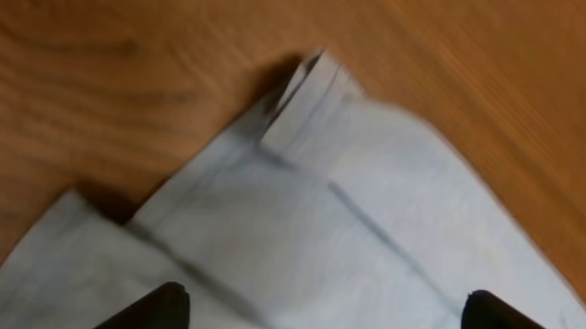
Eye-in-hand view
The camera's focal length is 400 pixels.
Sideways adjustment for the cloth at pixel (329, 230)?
To line the gripper up with the cloth at pixel (329, 230), it needs to move 0.1 cm to the right.
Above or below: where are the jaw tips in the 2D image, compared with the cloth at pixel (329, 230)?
The jaw tips appear below the cloth at pixel (329, 230) in the 2D image.
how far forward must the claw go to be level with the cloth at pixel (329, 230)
The axial distance from the jaws to the cloth at pixel (329, 230) is 9.1 cm.
